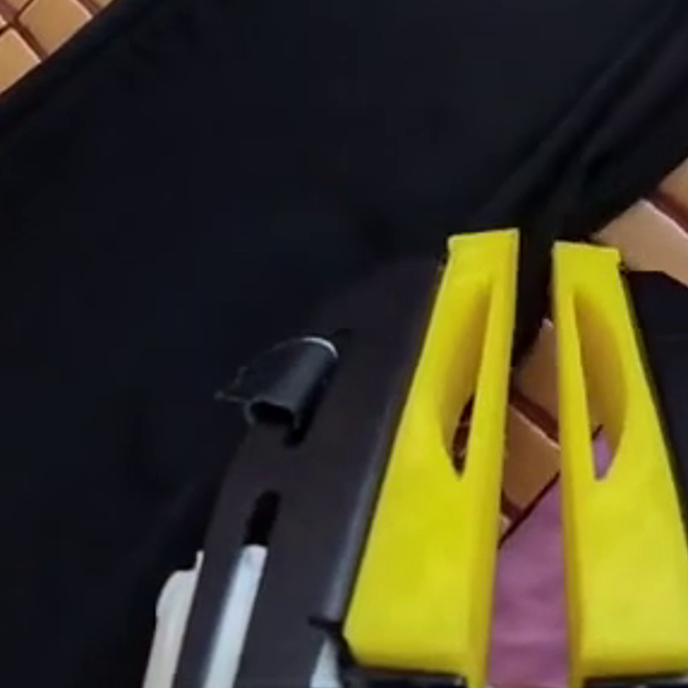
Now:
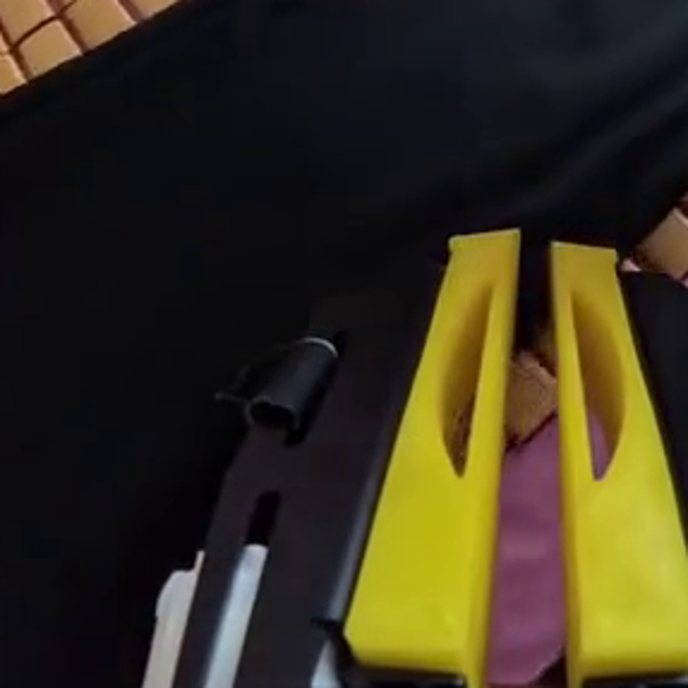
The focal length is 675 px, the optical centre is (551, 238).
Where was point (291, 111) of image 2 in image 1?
[279, 97]
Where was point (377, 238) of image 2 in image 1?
[395, 232]
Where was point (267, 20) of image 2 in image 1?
out of view
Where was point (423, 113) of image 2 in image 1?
[428, 81]
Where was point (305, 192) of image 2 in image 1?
[308, 189]
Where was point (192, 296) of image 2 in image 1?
[202, 321]
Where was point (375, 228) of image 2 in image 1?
[391, 221]
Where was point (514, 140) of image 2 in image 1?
[534, 101]
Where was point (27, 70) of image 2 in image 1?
out of view
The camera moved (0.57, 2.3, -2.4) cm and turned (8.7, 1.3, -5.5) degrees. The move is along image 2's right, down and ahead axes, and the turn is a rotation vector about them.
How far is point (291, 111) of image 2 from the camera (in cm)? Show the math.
Match in image 1: (279, 97)
Lens distortion: too large to triangulate
Estimated depth ≈ 22.6 cm
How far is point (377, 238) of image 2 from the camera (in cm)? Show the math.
Match in image 1: (395, 232)
Lens distortion: small
With the camera's turn undone = (395, 232) rotated by (-8.7, -1.3, 5.5) degrees = (374, 319)
Disparity in y = 319 − 238 = 81 px
Pixels from centre = 319 − 238 = 81 px
Depth = (focal length × move down − pixels from centre × move ahead) ÷ disparity = (675 × 2.3 − 81 × (-2.4)) ÷ 81 = (1552.5 − (-194.4)) ÷ 81 = 1746.9 ÷ 81 = 21.6 cm
